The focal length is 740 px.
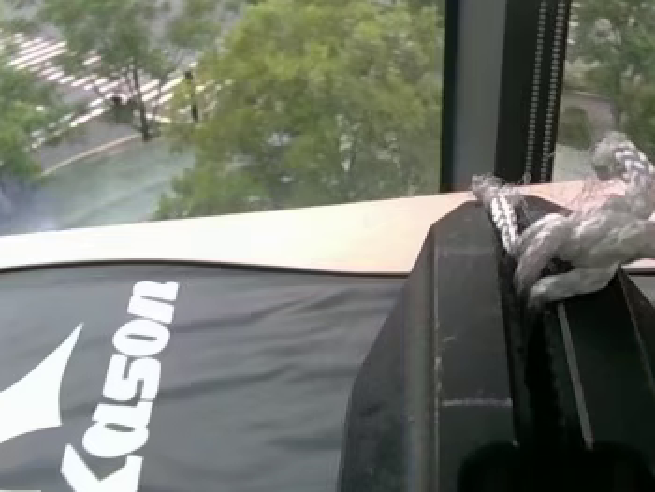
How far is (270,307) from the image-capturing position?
32.1 cm

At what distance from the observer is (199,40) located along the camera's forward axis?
922 millimetres

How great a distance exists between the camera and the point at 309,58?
0.95m

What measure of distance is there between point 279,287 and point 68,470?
0.366ft

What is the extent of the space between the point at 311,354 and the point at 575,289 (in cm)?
22.8

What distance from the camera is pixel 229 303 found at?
12.77 inches

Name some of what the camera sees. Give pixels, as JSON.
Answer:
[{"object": "knotted white cord", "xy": [590, 221]}]

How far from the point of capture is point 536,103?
85.5 centimetres

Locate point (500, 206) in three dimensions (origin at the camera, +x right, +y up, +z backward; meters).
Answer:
(0.021, 0.005, -0.087)

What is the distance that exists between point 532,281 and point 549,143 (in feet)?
2.80

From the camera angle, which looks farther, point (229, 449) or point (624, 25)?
point (624, 25)

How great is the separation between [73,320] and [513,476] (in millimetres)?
285

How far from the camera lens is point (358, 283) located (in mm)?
335

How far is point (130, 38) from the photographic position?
91.3cm

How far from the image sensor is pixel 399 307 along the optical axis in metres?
0.08

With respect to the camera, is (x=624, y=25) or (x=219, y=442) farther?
(x=624, y=25)

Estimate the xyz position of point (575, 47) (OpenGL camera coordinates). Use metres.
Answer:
(0.322, 0.258, -0.911)
